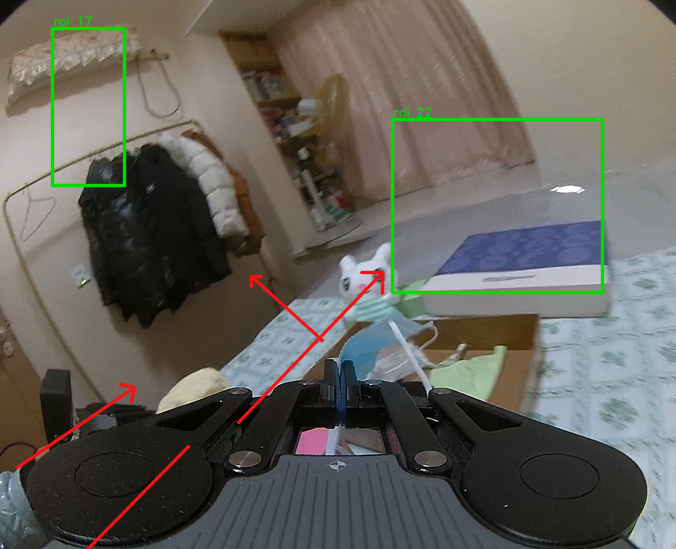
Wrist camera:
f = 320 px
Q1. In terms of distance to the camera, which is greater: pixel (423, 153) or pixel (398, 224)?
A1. Pixel (423, 153).

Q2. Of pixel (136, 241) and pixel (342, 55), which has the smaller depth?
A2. Pixel (136, 241).

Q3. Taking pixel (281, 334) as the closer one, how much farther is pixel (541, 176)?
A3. About 17.3 centimeters.

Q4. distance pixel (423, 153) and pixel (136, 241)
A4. About 178.2 centimeters.

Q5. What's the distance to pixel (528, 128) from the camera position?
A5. About 94.1 centimeters.

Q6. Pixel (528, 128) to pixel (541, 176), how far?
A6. About 20.4 centimeters.

